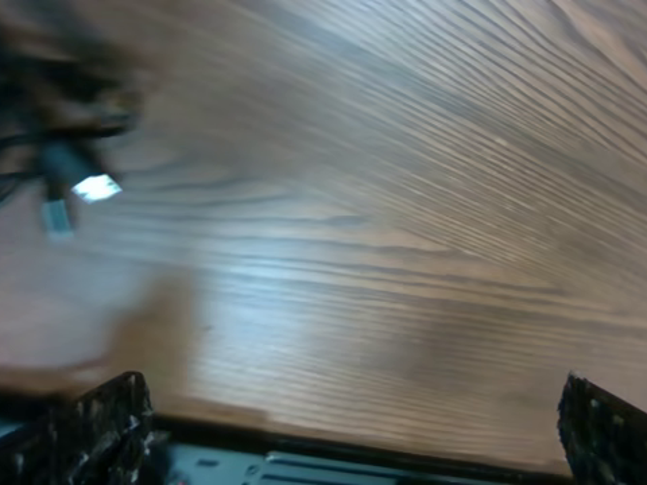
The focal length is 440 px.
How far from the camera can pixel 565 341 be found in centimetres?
35.9

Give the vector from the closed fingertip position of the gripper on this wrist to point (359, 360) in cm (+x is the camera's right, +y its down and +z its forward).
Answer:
(2.1, 5.8, 24.7)

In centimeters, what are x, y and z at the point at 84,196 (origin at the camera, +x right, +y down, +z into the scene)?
(-13.5, -2.6, 25.9)

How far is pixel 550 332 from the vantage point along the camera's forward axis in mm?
351

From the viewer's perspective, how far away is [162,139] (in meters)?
0.249

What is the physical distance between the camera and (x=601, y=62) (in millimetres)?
251

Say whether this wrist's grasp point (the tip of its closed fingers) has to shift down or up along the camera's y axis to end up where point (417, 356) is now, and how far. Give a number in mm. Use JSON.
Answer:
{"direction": "down", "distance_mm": 58}

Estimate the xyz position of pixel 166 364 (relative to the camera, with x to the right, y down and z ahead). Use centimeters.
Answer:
(-11.1, 8.7, 32.2)

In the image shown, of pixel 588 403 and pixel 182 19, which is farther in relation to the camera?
pixel 182 19

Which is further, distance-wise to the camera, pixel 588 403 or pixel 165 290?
pixel 165 290

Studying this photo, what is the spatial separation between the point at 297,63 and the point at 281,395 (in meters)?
0.245

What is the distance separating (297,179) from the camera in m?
0.267

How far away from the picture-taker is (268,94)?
0.795 feet

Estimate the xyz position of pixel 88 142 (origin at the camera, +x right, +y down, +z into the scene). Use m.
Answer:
(-0.125, -0.054, 0.245)

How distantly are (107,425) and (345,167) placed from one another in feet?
0.679

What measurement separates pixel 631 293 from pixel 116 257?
38.9 centimetres

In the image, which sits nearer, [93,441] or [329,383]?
[93,441]

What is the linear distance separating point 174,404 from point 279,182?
195 mm

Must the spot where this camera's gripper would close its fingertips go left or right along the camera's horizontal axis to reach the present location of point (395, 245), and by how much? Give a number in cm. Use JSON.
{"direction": "right", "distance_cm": 4.2}

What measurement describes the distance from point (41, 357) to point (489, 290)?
1.042ft

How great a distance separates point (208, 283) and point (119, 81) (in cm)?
12.9

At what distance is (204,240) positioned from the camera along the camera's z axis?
0.916ft

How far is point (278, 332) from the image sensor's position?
12.58 inches

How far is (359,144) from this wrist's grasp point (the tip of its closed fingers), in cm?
19.0

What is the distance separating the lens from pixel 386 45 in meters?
0.236

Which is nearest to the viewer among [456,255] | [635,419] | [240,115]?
[635,419]

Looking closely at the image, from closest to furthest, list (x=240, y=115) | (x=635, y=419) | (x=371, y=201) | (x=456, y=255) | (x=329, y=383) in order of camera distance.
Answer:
(x=635, y=419) → (x=240, y=115) → (x=371, y=201) → (x=456, y=255) → (x=329, y=383)
